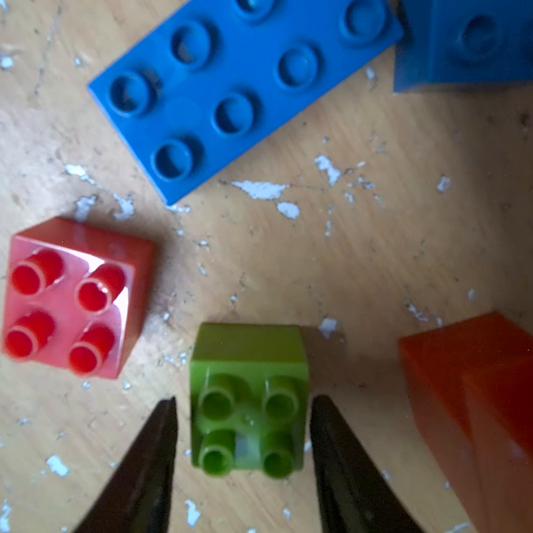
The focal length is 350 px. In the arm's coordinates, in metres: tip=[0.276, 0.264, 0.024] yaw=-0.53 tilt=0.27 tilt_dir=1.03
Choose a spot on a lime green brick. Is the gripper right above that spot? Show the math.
Lime green brick: pixel (248, 423)
Where the gripper would land: (236, 418)
Gap right in the picture ≈ 0.003 m
Gap up in the picture ≈ 0.002 m
Picture right, in the arm's axes = (cos(yaw), sin(yaw)) = (cos(-0.53), sin(-0.53)) = (0.863, -0.506)
Picture up, in the arm's axes = (-sin(yaw), cos(yaw)) = (0.506, 0.863)
Move = gap right × picture right + gap up × picture up = 0.003 × (0.863, -0.506) + 0.002 × (0.506, 0.863) = (0.004, 0.000) m
New position = tip + move = (0.276, 0.264) + (0.004, 0.000) = (0.280, 0.264) m
Length of the move = √(0.004² + 0.000²) = 0.004 m
Lined up (within 0.02 m)? 0.004 < 0.02, so yes
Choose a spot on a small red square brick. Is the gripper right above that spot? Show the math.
Small red square brick: pixel (75, 298)
Where the gripper would land: (236, 418)
Gap right in the picture ≈ -0.039 m
Gap up in the picture ≈ 0.034 m
Picture right, in the arm's axes = (cos(yaw), sin(yaw)) = (cos(-0.53), sin(-0.53)) = (0.863, -0.506)
Picture up, in the arm's axes = (-sin(yaw), cos(yaw)) = (0.506, 0.863)
Move = gap right × picture right + gap up × picture up = -0.039 × (0.863, -0.506) + 0.034 × (0.506, 0.863) = (-0.016, 0.049) m
New position = tip + move = (0.276, 0.264) + (-0.016, 0.049) = (0.260, 0.313) m
Length of the move = √((-0.016)² + 0.049²) = 0.052 m
Lined up (within 0.02 m)? 0.052 ≥ 0.02, so no
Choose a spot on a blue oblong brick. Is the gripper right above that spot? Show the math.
Blue oblong brick: pixel (243, 54)
Where the gripper would land: (236, 418)
Gap right in the picture ≈ 0.001 m
Gap up in the picture ≈ 0.085 m
Picture right, in the arm's axes = (cos(yaw), sin(yaw)) = (cos(-0.53), sin(-0.53)) = (0.863, -0.506)
Picture up, in the arm's axes = (-sin(yaw), cos(yaw)) = (0.506, 0.863)
Move = gap right × picture right + gap up × picture up = 0.001 × (0.863, -0.506) + 0.085 × (0.506, 0.863) = (0.044, 0.073) m
New position = tip + move = (0.276, 0.264) + (0.044, 0.073) = (0.320, 0.337) m
Length of the move = √(0.044² + 0.073²) = 0.085 m
Lined up (within 0.02 m)? 0.085 ≥ 0.02, so no
